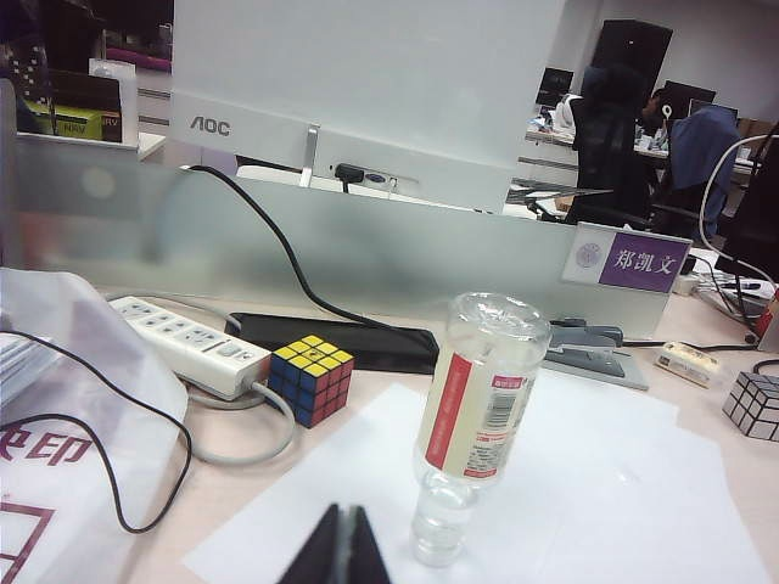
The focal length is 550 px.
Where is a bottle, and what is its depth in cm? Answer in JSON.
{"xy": [477, 408], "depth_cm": 33.8}
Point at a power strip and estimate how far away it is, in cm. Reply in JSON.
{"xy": [184, 347], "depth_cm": 53.0}
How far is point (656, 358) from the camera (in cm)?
80.9
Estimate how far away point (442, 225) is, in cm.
73.5
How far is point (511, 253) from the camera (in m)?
0.767
